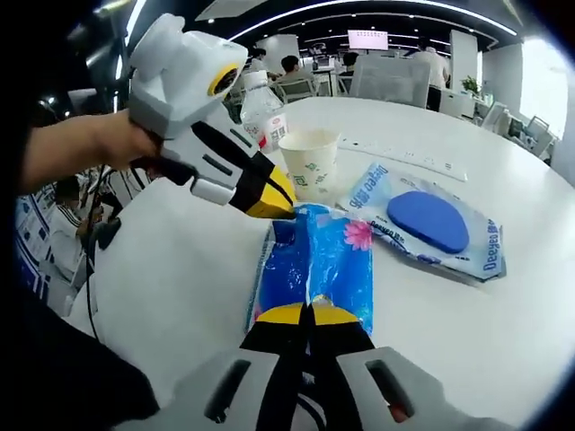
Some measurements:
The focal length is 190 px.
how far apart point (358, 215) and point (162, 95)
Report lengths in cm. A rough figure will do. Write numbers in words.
twenty-two centimetres
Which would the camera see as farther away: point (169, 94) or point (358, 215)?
point (358, 215)
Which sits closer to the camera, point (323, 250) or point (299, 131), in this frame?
point (323, 250)
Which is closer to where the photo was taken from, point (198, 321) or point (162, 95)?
point (162, 95)
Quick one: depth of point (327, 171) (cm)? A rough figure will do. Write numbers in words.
twenty-three centimetres
